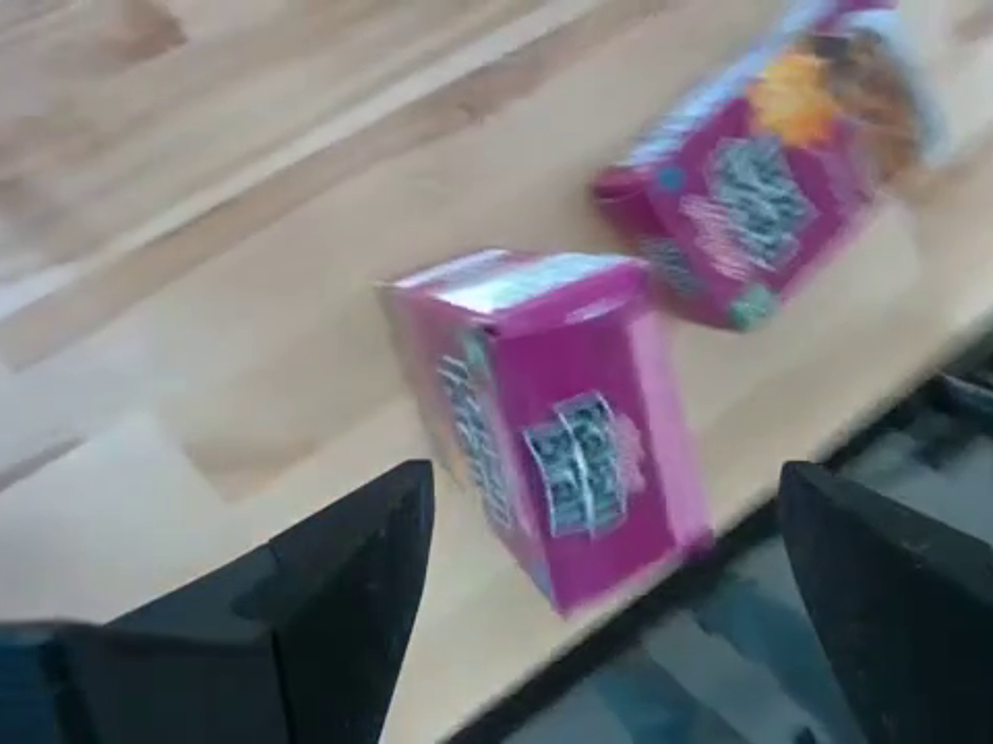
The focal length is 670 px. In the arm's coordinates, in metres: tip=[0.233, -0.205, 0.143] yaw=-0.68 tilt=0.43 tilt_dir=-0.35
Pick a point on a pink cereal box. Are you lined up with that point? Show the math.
Pink cereal box: at (530, 337)
Going straight down, the gripper lands at: (541, 440)
Offset right in the image ≈ -0.002 m
Offset up in the image ≈ 0.022 m
Image right, in the arm's axes = (cos(yaw), sin(yaw)) = (cos(-0.68), sin(-0.68)) = (0.778, -0.629)
Image up, in the arm's axes = (-sin(yaw), cos(yaw)) = (0.629, 0.778)
Move = offset right · image right + offset up · image up = -0.002 · (0.778, -0.629) + 0.022 · (0.629, 0.778) = (0.012, 0.018) m
Goal = tip + move = (0.233, -0.205) + (0.012, 0.018) = (0.245, -0.187) m
Distance to move = √(0.012² + 0.018²) = 0.022 m
Lined up (within 0.02 m)? 0.022 ≥ 0.02, so no
